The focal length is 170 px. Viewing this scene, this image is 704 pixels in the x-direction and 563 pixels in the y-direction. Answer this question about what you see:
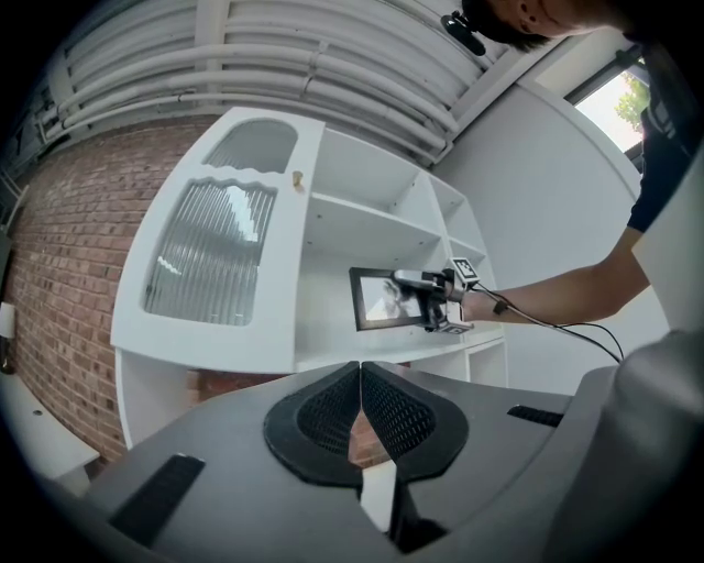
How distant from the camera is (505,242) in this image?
753 mm

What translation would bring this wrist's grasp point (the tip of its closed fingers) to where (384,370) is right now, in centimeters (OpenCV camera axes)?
(0.9, 0.0, -1.8)

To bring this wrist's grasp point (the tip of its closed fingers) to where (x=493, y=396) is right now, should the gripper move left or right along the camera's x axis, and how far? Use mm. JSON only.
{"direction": "right", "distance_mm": 53}

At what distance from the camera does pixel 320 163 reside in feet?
1.728

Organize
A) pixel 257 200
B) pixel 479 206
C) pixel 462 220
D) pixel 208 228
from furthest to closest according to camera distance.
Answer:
pixel 479 206 → pixel 462 220 → pixel 257 200 → pixel 208 228

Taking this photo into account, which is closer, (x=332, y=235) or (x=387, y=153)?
(x=332, y=235)

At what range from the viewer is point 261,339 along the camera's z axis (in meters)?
0.197

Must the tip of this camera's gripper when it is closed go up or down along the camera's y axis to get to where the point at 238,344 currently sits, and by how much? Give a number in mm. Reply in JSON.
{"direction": "down", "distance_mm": 31}

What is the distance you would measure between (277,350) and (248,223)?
0.670 feet

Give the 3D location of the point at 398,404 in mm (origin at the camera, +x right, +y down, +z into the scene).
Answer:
(21, 61, 69)

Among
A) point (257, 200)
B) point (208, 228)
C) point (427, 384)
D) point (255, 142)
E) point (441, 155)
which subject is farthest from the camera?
point (441, 155)

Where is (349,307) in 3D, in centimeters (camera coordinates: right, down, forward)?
(-2.0, 8.7, 53.3)

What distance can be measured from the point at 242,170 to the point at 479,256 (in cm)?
79.5

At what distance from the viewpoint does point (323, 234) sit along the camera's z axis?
0.444 metres

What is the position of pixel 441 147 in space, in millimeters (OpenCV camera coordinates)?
(620, -959, 928)

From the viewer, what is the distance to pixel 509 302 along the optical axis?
257 millimetres

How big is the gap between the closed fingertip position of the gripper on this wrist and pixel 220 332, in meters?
0.198

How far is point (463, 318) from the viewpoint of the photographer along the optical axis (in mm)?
294

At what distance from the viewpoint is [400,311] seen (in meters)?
0.297

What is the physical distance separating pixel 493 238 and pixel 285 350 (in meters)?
1.171

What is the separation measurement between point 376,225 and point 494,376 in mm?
681

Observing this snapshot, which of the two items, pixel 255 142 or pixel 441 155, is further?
pixel 441 155

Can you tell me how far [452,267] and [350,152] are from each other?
19.89 inches

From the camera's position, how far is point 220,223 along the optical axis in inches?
8.70

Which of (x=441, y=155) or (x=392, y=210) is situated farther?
(x=441, y=155)

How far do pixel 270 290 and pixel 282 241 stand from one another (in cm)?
8.1

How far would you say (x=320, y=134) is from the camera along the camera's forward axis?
36.7 centimetres
